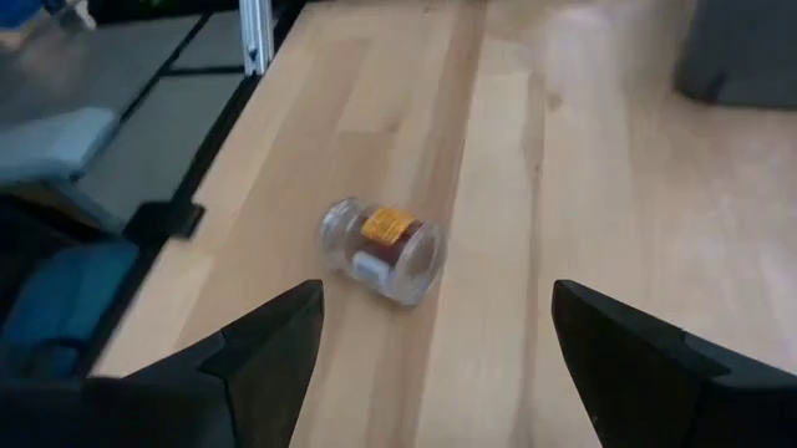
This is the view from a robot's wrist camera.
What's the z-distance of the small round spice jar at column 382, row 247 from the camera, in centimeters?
18.2 centimeters

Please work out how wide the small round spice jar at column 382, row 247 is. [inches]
1.5 inches

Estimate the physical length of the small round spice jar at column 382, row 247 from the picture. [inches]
2.5 inches

